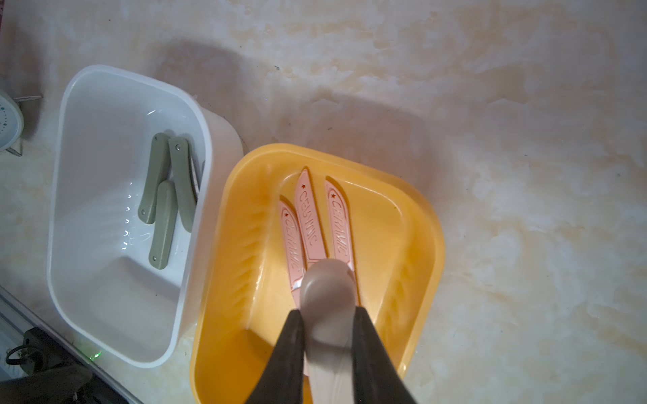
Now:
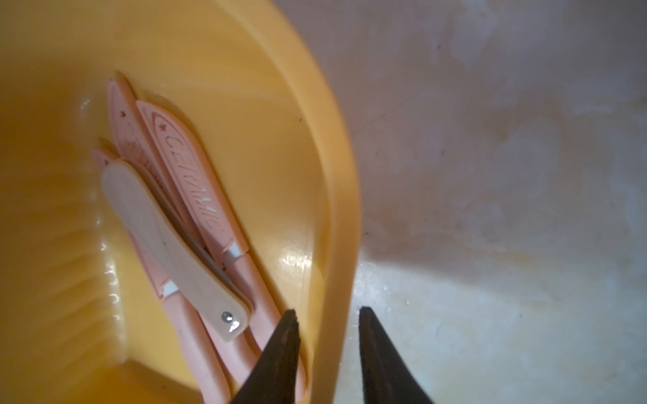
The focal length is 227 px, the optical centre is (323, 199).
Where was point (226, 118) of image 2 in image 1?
[353, 199]
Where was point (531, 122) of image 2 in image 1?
[509, 229]
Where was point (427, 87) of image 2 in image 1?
[460, 204]
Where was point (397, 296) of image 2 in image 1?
[432, 309]
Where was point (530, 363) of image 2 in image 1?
[507, 362]
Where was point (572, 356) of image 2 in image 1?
[530, 360]
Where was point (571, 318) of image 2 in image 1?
[529, 336]
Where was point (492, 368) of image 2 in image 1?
[484, 363]
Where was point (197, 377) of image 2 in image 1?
hidden
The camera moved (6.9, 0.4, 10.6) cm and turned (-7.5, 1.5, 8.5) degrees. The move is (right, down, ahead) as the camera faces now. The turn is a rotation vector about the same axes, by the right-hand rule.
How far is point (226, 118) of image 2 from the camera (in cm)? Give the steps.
Match in image 1: (353, 199)
Lens distortion: small
Without the rotation = (353, 199) rotated by (7.5, -1.5, -8.5) degrees = (345, 165)
Shift in x = 345 - 226 = 119 px
Pixels from centre = 345 - 323 = 22 px
Depth = (focal length * move right - pixels from centre * move ahead) / shift = (227 * 6.9 - 22 * 10.6) / 119 = (1566.3 - 233.2) / 119 = 1333.1 / 119 = 11.2 cm
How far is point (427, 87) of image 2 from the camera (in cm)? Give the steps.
Match in image 1: (460, 204)
Lens distortion: small, but non-square pixels can throw off triangulation
Depth by eye ~ 9.6 cm
